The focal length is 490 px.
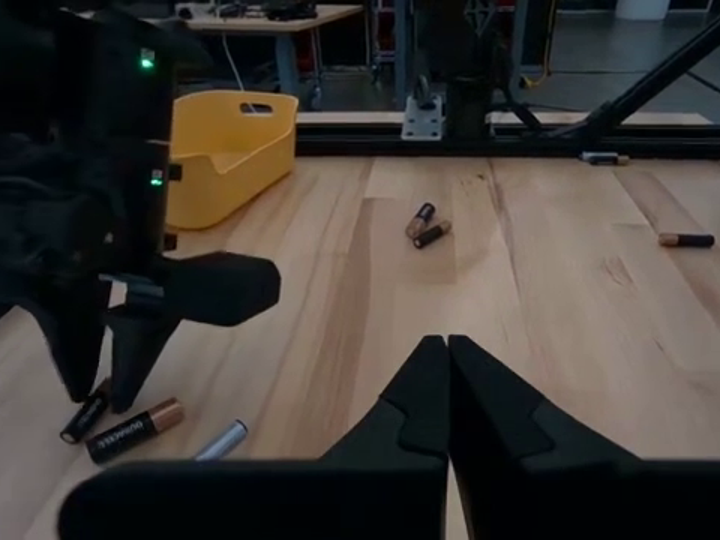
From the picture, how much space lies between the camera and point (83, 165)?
0.763 feet

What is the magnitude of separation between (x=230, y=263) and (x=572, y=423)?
0.716 feet

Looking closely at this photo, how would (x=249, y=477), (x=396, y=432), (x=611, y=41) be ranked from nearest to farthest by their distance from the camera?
(x=249, y=477)
(x=396, y=432)
(x=611, y=41)

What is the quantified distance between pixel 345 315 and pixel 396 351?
0.175 ft

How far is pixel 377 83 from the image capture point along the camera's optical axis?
3.76 metres

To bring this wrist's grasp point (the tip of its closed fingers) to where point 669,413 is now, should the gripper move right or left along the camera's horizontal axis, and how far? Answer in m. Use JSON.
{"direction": "right", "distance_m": 0.157}

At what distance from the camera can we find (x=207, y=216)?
46.6 cm

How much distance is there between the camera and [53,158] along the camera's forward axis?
231mm

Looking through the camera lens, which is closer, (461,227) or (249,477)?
(249,477)

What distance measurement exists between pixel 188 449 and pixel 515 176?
0.43 metres

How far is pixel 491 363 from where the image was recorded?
8.7 cm

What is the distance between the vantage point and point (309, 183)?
0.55 meters

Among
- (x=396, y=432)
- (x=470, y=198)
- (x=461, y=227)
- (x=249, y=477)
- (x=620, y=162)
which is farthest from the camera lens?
(x=620, y=162)

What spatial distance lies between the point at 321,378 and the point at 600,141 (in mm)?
468

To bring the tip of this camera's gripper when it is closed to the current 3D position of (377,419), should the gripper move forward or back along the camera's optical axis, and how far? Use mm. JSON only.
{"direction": "back", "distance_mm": 41}

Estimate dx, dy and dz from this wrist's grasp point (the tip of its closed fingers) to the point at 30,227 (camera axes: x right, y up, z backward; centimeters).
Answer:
(-15.1, 3.7, -9.7)

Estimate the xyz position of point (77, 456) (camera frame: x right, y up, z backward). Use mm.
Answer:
(-152, -101, -271)

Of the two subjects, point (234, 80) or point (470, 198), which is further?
point (234, 80)

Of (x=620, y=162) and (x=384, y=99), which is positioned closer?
(x=620, y=162)

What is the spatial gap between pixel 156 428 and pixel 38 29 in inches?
7.91

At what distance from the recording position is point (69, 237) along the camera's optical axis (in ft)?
0.70

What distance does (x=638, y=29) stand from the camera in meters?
4.78

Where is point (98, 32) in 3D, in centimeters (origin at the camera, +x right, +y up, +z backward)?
(-12.0, 11.0, -23.3)

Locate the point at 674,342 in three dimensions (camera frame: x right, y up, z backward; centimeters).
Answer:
(20.9, -4.8, -30.6)

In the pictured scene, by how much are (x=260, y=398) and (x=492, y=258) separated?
8.69 inches

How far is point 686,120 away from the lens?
62.5cm

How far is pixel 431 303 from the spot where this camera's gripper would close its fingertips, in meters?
0.25
